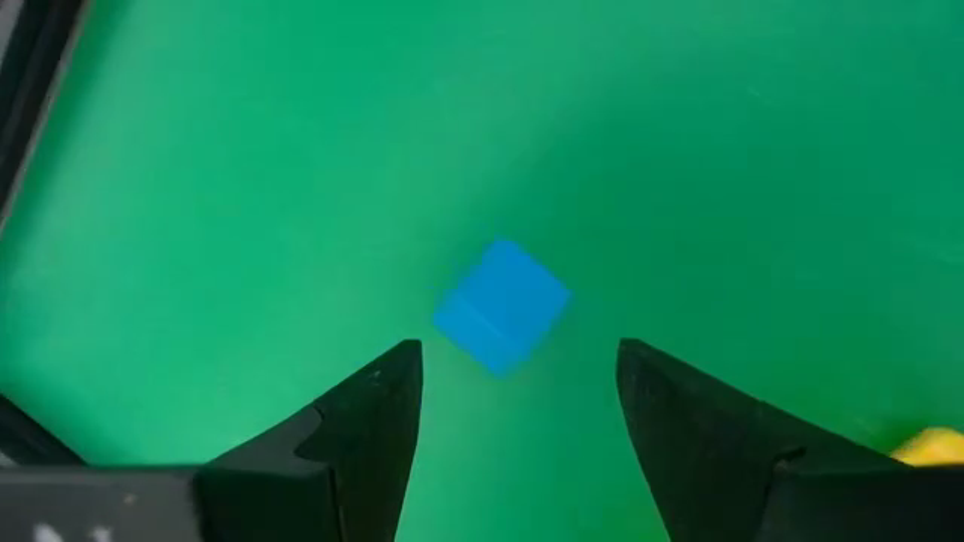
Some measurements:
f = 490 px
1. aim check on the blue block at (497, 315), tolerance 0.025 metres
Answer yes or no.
yes
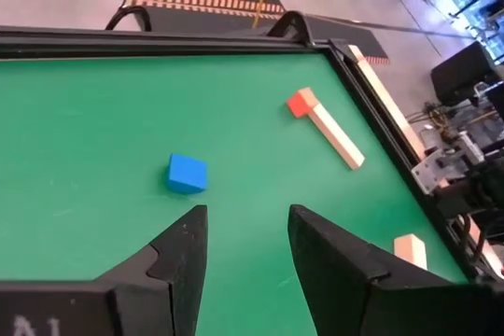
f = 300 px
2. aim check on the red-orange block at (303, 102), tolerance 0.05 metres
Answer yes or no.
no
